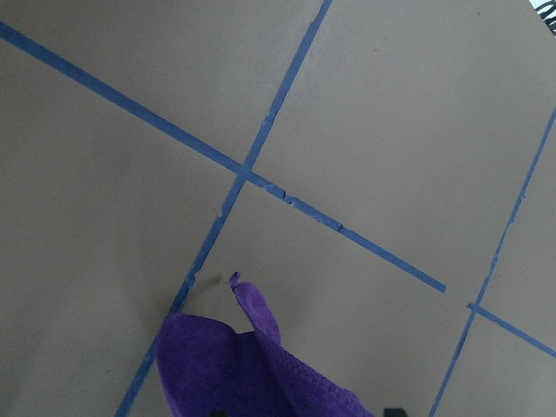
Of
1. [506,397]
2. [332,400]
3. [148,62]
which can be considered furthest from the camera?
[506,397]

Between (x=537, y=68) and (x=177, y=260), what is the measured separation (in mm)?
560

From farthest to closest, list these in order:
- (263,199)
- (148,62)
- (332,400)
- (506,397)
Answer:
(506,397), (263,199), (148,62), (332,400)

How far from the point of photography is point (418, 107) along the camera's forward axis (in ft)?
1.546

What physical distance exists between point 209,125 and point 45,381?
0.247 m

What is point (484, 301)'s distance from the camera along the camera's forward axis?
1.865 feet

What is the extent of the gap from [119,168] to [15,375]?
0.580 ft

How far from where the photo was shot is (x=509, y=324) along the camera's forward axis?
1.979 ft

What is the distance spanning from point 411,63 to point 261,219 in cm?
25.1

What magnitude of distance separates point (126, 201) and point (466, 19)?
1.481ft

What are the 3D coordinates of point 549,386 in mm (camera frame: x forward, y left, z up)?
(678, -458, -297)

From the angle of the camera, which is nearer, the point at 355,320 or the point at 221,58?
the point at 221,58

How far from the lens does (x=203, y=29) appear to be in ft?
1.134

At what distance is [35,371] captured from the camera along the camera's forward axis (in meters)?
0.312

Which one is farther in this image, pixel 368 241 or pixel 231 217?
pixel 368 241

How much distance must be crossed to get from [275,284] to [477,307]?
12.83 inches

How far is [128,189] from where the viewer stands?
1.086 feet

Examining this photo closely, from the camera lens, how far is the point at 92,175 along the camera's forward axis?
317mm

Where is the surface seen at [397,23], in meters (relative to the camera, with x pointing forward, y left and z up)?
(0.443, -0.131, 0.205)

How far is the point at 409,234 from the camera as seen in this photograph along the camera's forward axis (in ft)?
1.597

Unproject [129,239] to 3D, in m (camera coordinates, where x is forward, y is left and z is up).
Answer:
(0.336, 0.124, -0.024)

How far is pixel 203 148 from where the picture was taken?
35.7 centimetres

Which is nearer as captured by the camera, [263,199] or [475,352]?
[263,199]
